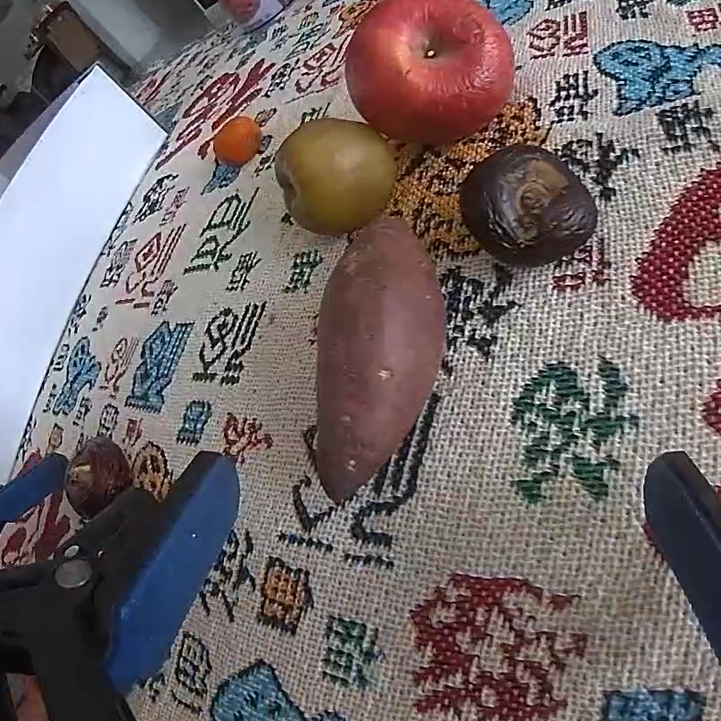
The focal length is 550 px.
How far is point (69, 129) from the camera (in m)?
0.34
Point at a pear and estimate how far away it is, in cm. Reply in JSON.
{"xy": [334, 174], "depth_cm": 19.6}
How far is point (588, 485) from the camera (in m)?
0.13
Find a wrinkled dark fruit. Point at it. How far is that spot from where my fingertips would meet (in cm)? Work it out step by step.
Where the fingertips would meet: pixel (442, 457), depth ≈ 12.9 cm
Wrinkled dark fruit: pixel (529, 203), depth ≈ 15.8 cm
Forward = object depth - fingertip depth = 15.8 - 12.9 = 2.9 cm
Right of the fingertips ≈ 2.6 cm
Down from the fingertips ≈ -6.7 cm
Distance = √(forward² + right² + down²) = √(2.9² + 2.6² + (-6.7)²) = 7.7 cm
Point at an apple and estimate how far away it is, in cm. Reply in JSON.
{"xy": [432, 61], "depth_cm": 18.9}
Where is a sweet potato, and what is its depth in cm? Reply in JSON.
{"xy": [375, 335], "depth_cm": 14.7}
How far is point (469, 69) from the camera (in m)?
0.19
